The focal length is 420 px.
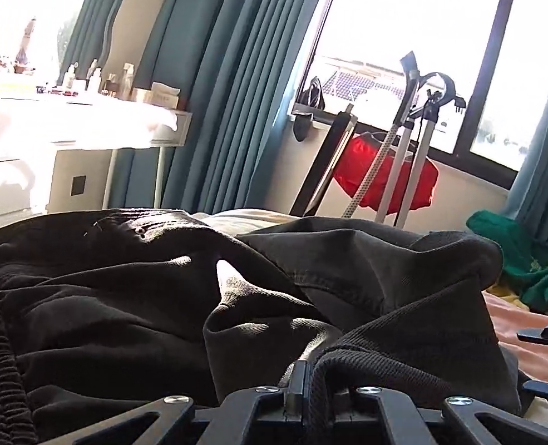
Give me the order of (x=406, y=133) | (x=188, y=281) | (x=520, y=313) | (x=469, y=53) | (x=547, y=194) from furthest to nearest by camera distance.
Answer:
1. (x=469, y=53)
2. (x=547, y=194)
3. (x=406, y=133)
4. (x=520, y=313)
5. (x=188, y=281)

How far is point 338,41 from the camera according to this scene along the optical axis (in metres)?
2.01

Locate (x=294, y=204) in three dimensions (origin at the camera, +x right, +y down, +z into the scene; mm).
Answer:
(56, -48, 1148)

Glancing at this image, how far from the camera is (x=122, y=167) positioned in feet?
6.64

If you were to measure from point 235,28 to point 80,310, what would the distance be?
189.2 cm

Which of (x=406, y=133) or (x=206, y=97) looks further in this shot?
(x=206, y=97)

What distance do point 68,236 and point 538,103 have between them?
2037 mm

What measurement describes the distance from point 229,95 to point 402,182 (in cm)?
92.8

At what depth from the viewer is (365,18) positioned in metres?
1.94

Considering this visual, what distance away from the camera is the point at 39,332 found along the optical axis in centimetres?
21.6

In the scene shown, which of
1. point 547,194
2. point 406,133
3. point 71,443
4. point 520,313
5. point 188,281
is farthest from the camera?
point 547,194

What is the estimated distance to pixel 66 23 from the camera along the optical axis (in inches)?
53.24

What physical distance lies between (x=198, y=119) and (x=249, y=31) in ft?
1.60

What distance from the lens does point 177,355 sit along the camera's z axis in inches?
10.09

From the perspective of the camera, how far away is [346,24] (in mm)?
1980

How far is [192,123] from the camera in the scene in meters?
1.96

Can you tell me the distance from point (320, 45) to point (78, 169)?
135.2cm

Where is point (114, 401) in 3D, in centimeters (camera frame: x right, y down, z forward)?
(-9.1, 9.6, 20.4)

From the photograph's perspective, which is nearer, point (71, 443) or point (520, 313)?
point (71, 443)

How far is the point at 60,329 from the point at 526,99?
208.9 cm

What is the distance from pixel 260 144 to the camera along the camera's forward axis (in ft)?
6.12

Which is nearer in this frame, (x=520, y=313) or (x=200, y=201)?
(x=520, y=313)

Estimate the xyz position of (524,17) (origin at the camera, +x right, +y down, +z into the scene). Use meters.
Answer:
(1.202, -1.081, 1.625)
